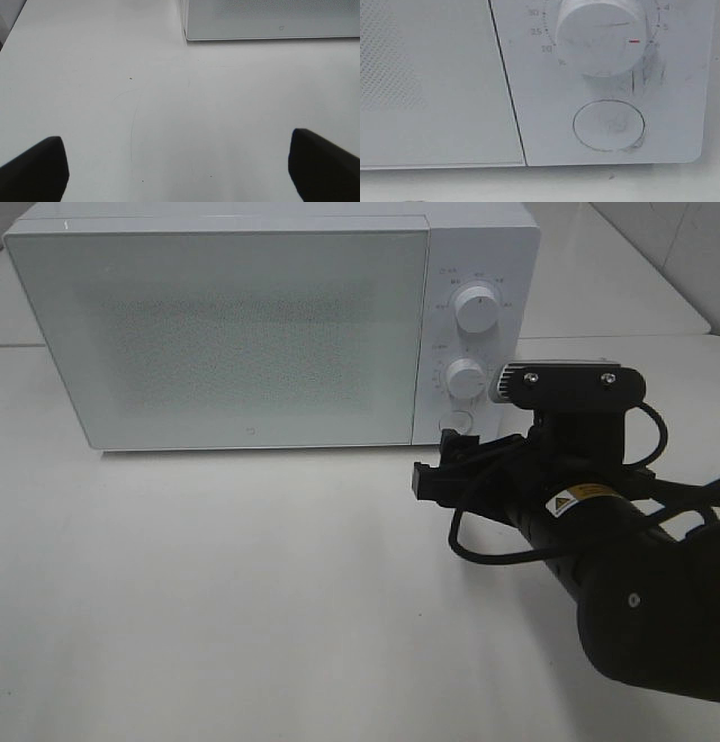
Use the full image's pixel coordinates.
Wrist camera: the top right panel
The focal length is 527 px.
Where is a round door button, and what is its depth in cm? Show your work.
Pixel: (610, 125)
Opposite edges: (573, 125), (644, 125)
Apparent span = 644 - 573 = 71 px
True span ≈ 3.5 cm
Distance from the camera = focal length × true span / apparent span = 527 × 3.5 / 71 = 26.0 cm
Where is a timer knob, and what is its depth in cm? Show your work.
Pixel: (599, 26)
Opposite edges: (556, 29), (646, 29)
Apparent span = 646 - 556 = 90 px
True span ≈ 3.5 cm
Distance from the camera = focal length × true span / apparent span = 527 × 3.5 / 90 = 20.5 cm
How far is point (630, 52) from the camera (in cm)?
21.1
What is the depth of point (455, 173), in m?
0.307
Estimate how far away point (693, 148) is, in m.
0.271
